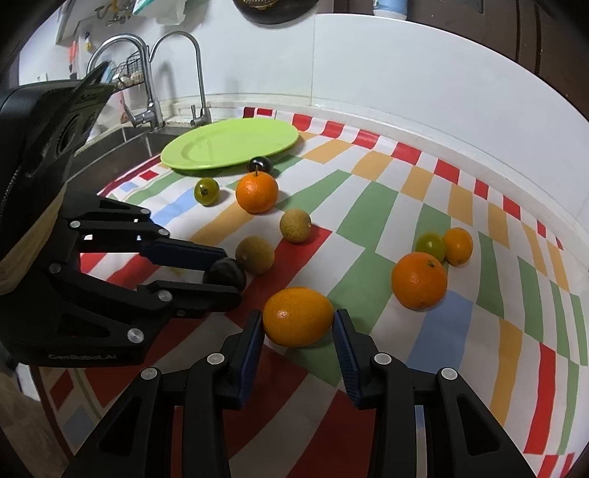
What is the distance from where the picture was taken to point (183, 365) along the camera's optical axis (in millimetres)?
114

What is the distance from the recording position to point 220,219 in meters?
0.21

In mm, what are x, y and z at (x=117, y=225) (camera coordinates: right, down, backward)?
(-107, -10, -109)

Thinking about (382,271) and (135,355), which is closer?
(135,355)

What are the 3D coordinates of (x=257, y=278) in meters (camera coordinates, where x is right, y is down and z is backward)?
(-0.026, 0.028, -0.162)

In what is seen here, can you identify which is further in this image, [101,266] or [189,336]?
[101,266]

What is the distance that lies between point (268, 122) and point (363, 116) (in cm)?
17.3

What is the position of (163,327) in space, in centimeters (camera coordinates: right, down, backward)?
(-6.0, 3.9, -8.7)

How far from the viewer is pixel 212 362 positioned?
0.07 meters

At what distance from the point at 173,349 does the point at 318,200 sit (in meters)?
0.19

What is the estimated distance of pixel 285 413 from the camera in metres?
0.10

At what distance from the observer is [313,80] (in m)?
0.37

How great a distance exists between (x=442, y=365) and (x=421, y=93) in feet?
1.24

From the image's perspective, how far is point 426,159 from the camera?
31.7 cm

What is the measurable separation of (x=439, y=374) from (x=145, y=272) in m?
0.21

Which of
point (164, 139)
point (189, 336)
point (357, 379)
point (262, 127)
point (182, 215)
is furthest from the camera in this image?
point (164, 139)

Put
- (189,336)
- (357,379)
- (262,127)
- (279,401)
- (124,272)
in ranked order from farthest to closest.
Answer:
(262,127)
(124,272)
(189,336)
(279,401)
(357,379)

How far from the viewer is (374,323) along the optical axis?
13.7 cm

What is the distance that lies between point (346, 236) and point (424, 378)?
0.472ft

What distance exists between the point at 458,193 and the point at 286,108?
357mm

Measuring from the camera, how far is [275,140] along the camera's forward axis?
1.090 feet

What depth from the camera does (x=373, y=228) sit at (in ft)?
0.67

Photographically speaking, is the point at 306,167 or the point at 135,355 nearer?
the point at 135,355
